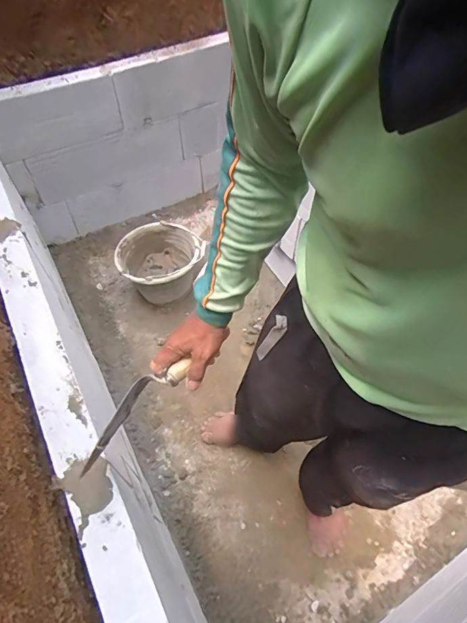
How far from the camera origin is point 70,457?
1.969 feet

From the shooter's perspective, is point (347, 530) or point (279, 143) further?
point (347, 530)

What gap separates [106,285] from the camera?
155.4cm

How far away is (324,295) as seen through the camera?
409 mm

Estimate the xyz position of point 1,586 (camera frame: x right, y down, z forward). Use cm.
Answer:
(-24.0, 28.3, 40.0)

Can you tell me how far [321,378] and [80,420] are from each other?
39.0 cm

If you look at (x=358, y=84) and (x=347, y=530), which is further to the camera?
(x=347, y=530)

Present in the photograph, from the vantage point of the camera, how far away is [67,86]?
128.0cm

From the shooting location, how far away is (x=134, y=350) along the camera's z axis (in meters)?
1.382

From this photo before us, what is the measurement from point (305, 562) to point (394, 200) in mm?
1081

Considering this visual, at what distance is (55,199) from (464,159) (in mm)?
1562

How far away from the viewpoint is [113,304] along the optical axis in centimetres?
150.6

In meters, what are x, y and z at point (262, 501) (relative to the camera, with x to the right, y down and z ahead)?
(0.080, 0.534, 1.119)

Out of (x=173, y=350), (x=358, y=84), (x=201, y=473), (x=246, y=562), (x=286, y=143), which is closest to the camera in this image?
(x=358, y=84)

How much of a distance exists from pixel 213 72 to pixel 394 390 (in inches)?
59.57

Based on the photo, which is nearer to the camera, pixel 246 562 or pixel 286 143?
pixel 286 143

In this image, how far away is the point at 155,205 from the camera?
170.6 centimetres

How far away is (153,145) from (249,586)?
4.869 ft

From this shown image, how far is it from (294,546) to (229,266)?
2.873 feet

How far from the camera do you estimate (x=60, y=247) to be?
1.618 meters

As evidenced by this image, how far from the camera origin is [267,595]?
3.249 ft

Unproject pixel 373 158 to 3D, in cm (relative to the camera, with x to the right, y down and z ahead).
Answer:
(7.8, -8.5, 22.8)

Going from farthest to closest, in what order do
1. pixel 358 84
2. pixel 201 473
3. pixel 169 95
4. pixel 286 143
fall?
1. pixel 169 95
2. pixel 201 473
3. pixel 286 143
4. pixel 358 84
